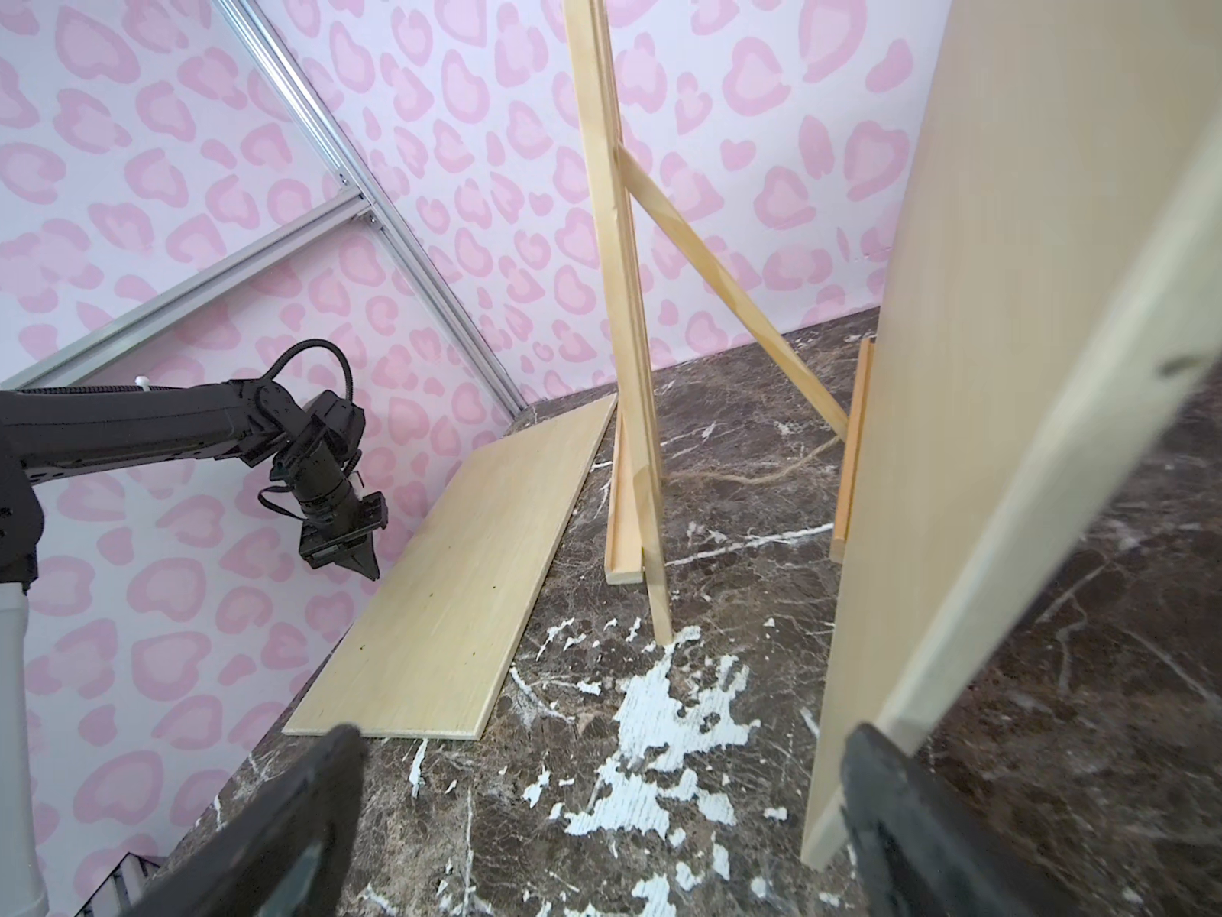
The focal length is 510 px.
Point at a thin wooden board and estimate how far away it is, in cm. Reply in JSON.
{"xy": [412, 676], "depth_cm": 48.9}
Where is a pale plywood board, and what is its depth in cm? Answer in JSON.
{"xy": [1119, 253], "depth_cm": 5.0}
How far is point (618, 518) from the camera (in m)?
0.351
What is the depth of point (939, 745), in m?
0.239
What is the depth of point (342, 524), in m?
0.618
